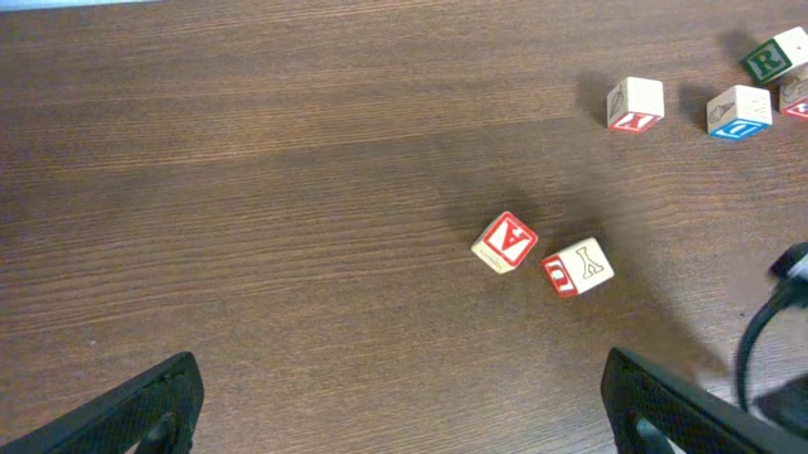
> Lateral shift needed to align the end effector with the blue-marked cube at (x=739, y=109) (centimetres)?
right by 26.8 cm
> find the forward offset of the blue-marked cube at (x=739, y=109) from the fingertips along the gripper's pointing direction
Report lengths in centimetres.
26.4 cm
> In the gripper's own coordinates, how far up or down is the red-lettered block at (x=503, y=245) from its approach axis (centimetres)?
down by 6.1 cm
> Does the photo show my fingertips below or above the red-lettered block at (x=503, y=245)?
below
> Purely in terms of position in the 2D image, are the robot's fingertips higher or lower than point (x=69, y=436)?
higher
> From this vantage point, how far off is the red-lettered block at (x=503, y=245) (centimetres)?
27.9 cm
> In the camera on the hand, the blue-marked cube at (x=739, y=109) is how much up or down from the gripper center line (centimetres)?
up by 1.5 cm
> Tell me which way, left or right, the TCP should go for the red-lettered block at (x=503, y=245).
right
